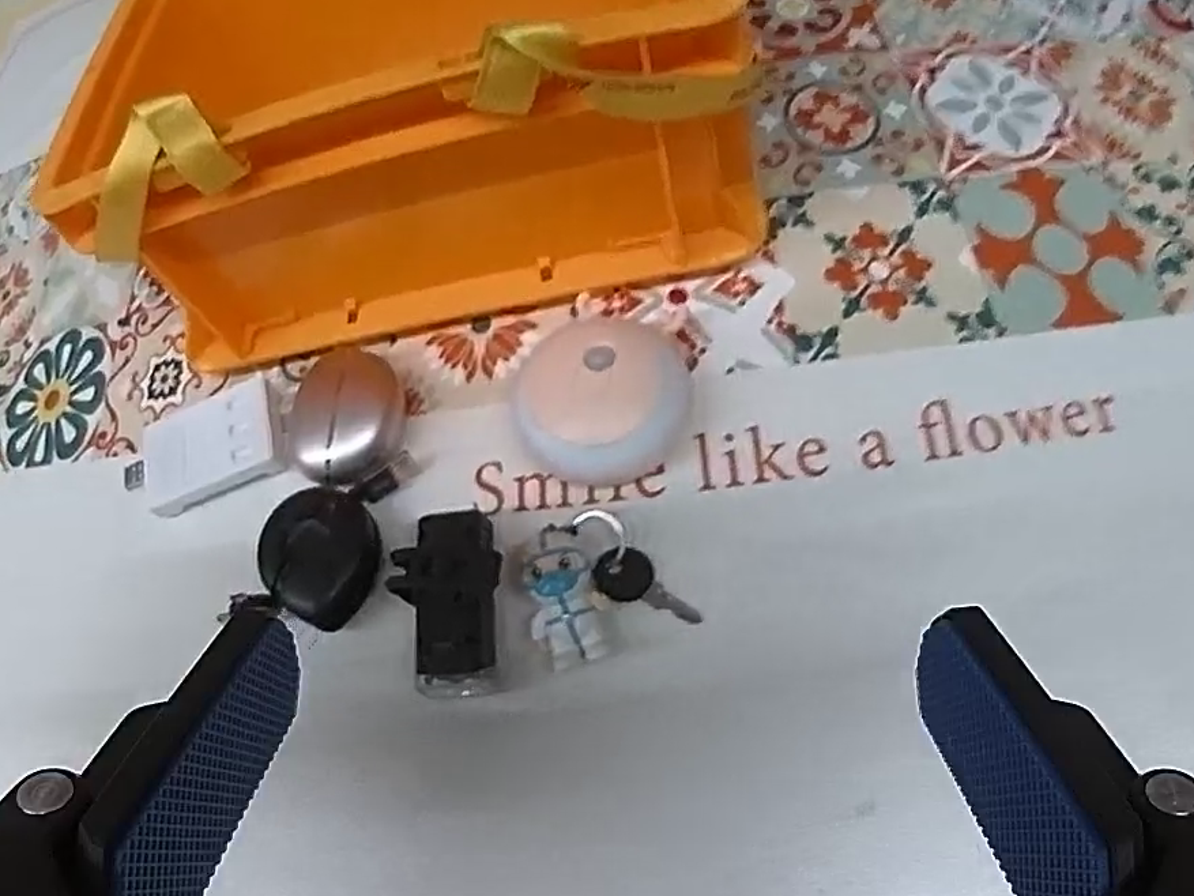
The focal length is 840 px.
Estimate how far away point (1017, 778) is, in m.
0.081
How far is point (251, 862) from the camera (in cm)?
28.4
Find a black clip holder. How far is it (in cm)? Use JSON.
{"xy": [452, 595], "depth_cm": 30.8}
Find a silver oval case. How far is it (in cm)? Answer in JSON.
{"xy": [346, 418], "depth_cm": 34.5}
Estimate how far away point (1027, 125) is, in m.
0.391
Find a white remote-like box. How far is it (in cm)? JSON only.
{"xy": [214, 459], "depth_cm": 36.3}
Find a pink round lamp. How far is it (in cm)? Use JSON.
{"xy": [605, 405], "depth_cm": 32.1}
